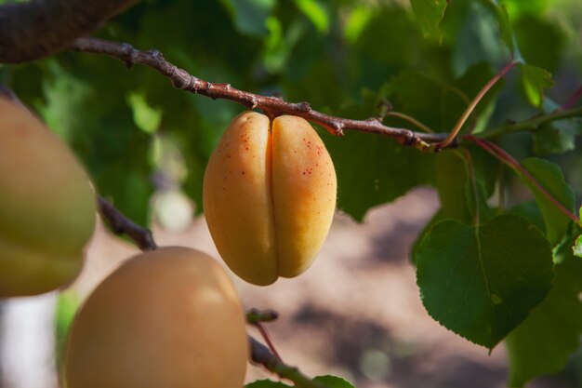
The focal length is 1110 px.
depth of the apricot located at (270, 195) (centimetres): 35
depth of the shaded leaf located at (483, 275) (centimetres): 40
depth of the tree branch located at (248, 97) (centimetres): 35
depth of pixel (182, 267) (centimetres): 33
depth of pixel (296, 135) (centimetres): 35
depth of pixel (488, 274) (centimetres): 40
